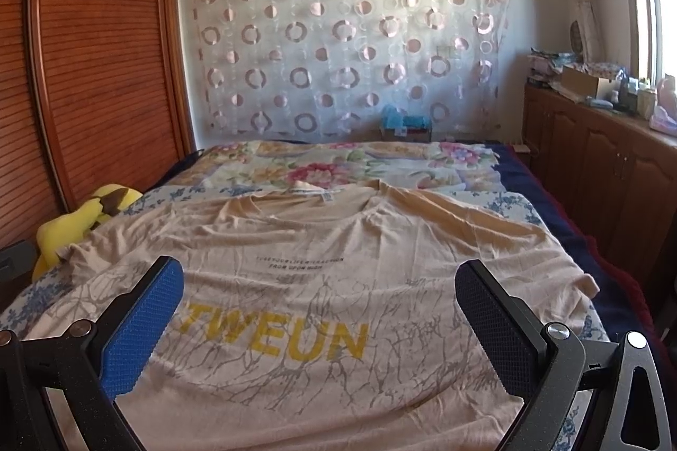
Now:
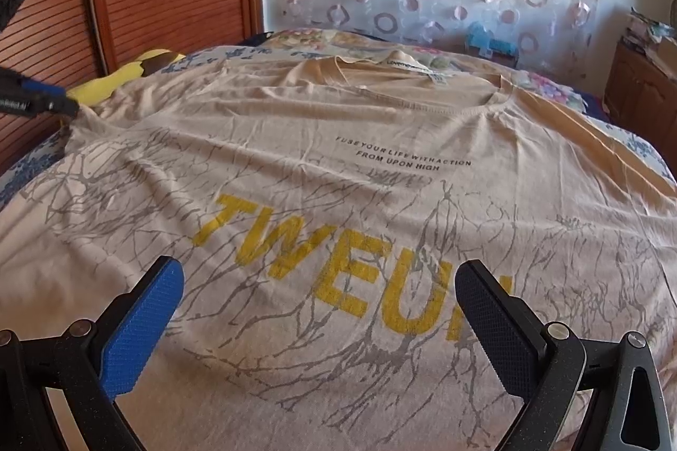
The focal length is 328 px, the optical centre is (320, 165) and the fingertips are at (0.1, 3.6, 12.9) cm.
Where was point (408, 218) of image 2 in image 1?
[300, 301]
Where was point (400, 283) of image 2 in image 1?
[297, 336]
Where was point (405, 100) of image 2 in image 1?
[300, 222]
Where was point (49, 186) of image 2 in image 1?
[68, 307]
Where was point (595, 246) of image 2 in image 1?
[434, 294]
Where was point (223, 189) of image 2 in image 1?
[191, 300]
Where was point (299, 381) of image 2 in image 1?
[248, 388]
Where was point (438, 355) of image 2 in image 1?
[320, 368]
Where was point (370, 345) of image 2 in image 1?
[283, 368]
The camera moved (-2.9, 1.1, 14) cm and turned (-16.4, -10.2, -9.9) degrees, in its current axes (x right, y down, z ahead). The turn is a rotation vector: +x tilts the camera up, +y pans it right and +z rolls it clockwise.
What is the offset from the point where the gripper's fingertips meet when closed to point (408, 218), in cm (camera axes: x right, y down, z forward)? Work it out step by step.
Match in image 1: (300, 301)
Lens distortion: too large to triangulate
Depth: about 18.0 cm
Right of the camera: about 5.1 cm
Down from the camera: about 3.1 cm
Offset = (right, down, depth) - fingertips = (5.1, 3.1, 18.0) - (0.1, 3.6, 12.9) = (5.0, -0.5, 5.1) cm
Between the fingers? no
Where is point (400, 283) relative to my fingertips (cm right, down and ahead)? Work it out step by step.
Match in image 1: (297, 336)
Lens distortion: too large to triangulate
Depth: about 14.8 cm
Right of the camera: about 3.9 cm
Down from the camera: about 5.8 cm
Offset = (right, down, depth) - fingertips = (3.9, 5.8, 14.8) - (0.1, 3.6, 12.9) = (3.8, 2.2, 1.9) cm
Between the fingers? no
